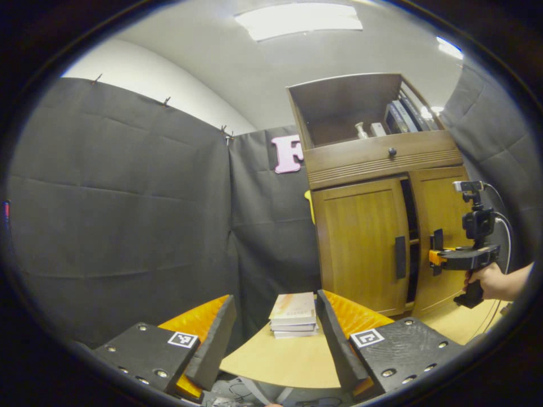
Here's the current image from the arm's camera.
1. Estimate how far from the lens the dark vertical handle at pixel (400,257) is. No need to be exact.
Approx. 42 cm.
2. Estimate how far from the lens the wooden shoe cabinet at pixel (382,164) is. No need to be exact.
Approx. 50 cm.
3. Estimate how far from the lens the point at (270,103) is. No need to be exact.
Approx. 257 cm.
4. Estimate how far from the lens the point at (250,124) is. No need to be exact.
Approx. 296 cm.
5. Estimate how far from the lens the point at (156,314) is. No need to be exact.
Approx. 56 cm.
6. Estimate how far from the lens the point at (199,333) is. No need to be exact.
Approx. 8 cm.
